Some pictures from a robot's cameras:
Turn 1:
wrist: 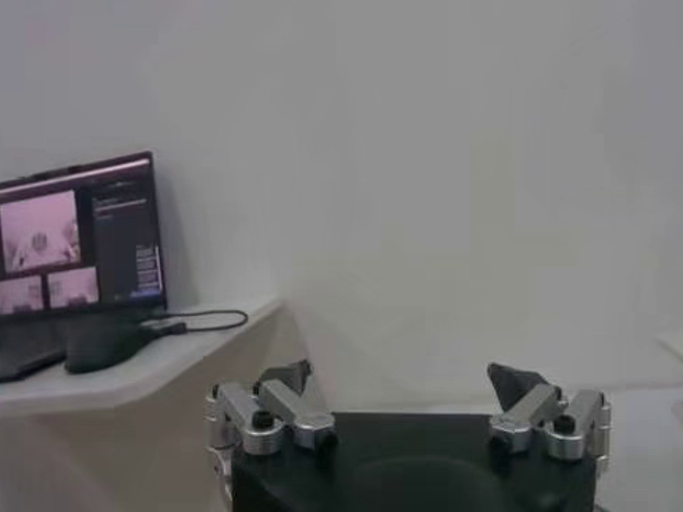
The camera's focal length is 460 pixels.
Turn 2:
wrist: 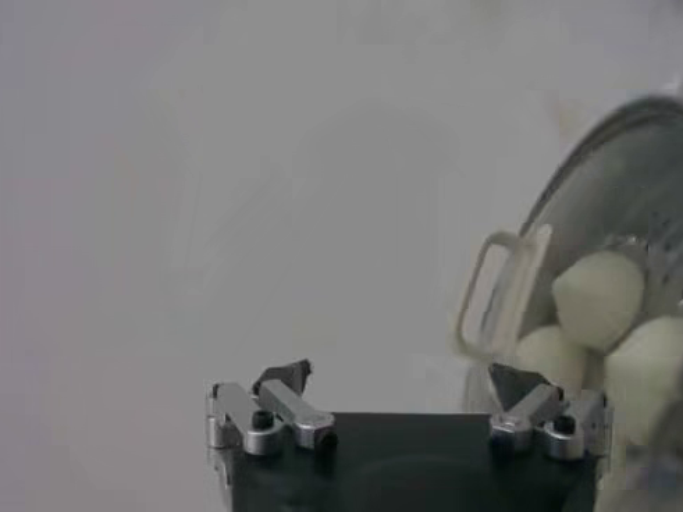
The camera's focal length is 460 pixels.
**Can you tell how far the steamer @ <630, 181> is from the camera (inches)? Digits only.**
13.1

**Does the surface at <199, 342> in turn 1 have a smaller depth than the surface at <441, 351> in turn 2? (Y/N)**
Y.

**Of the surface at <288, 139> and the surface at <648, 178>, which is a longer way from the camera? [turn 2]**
surface at <288, 139>

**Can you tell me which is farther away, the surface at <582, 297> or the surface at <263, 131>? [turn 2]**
surface at <263, 131>

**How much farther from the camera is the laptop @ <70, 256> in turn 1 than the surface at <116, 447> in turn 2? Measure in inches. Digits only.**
6.3

